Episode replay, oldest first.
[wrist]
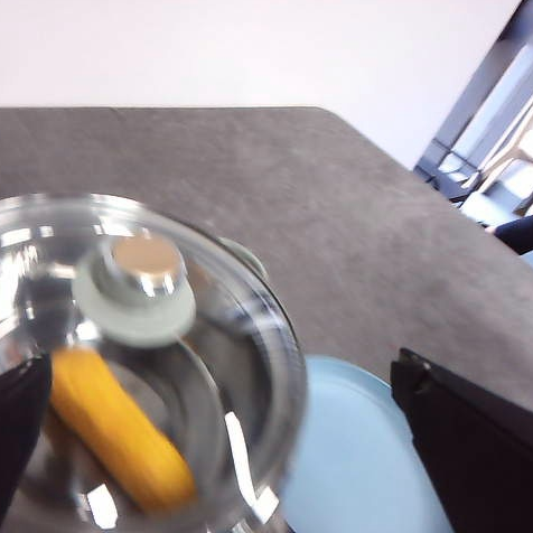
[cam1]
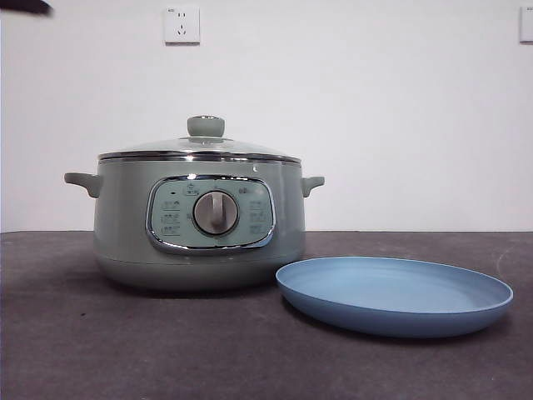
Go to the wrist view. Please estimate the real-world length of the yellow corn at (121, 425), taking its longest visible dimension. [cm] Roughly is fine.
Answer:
13 centimeters.
